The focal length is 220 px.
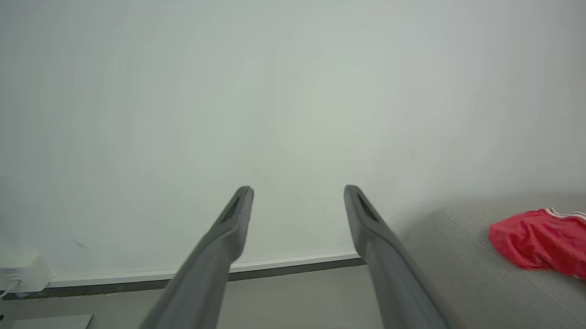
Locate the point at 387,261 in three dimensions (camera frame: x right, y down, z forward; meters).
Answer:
(0.029, 0.027, 0.069)

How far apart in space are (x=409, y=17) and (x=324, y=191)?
0.463 metres

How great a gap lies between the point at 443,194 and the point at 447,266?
312 mm

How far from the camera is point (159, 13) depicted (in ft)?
1.275

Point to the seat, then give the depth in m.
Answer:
(458, 274), 0.500 m

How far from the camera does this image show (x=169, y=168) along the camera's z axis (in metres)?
0.512

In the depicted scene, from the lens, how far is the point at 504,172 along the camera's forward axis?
78.2 cm

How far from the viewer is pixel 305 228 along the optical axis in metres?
0.683

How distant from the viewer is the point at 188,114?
0.474 m

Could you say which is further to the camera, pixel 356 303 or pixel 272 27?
pixel 356 303

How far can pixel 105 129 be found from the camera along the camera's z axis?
0.448 m

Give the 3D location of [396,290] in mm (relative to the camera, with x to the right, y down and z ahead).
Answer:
(29, 32, 61)

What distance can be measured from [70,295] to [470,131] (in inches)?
49.63

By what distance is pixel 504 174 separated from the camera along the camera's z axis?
2.583 feet

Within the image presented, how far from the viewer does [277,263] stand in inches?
27.70

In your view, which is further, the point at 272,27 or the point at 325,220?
the point at 325,220

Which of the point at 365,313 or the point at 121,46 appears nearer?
the point at 121,46

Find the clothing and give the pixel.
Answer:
(535, 240)

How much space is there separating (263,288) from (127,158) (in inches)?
20.56
